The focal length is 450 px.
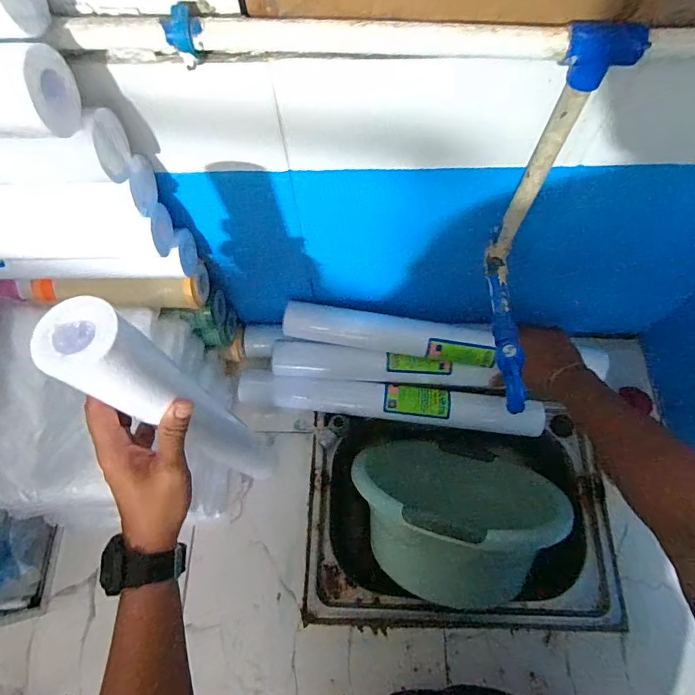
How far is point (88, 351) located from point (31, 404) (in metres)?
0.347

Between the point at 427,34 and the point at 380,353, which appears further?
the point at 380,353

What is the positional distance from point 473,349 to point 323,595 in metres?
0.444

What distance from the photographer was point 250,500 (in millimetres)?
737

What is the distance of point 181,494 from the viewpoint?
39.2cm

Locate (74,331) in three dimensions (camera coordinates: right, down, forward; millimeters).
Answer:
(-190, -11, 311)

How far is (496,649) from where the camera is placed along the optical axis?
0.653m

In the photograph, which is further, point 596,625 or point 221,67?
point 596,625

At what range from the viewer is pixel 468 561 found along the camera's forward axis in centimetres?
69.8

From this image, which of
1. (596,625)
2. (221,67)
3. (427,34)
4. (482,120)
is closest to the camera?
(427,34)

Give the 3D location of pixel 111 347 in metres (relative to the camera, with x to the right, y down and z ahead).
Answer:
(-0.158, 0.000, 0.300)

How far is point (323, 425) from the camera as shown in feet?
2.583

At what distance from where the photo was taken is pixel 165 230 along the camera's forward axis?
1.671ft

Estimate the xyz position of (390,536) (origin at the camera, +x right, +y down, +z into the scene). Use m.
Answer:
(0.068, 0.296, 0.702)

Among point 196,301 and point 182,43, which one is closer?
point 182,43

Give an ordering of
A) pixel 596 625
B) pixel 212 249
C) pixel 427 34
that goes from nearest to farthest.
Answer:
pixel 427 34, pixel 212 249, pixel 596 625

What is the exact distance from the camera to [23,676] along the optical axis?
655mm

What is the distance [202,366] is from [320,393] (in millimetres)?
200

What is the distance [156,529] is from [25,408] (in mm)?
307

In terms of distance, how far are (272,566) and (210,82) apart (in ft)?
2.160

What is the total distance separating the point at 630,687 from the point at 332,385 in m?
0.609

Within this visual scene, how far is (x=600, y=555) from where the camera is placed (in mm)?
703

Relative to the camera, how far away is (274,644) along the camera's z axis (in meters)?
0.666
